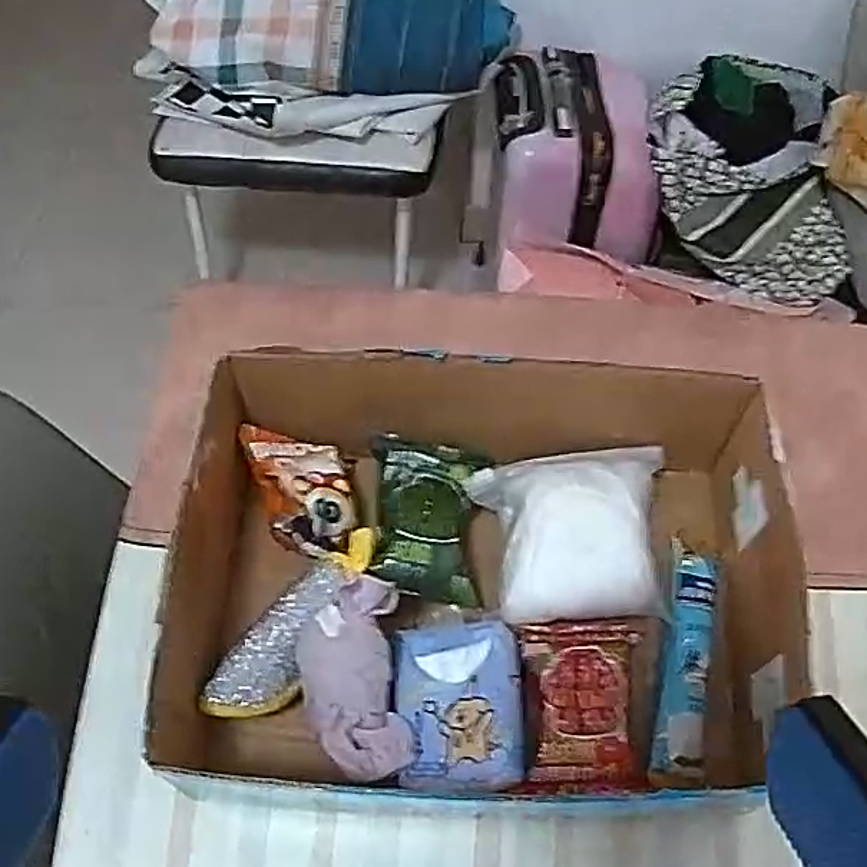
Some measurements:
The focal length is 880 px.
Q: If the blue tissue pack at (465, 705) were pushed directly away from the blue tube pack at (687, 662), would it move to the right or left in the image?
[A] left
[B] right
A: A
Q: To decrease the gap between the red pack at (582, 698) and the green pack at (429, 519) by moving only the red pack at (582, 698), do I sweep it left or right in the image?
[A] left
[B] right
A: A
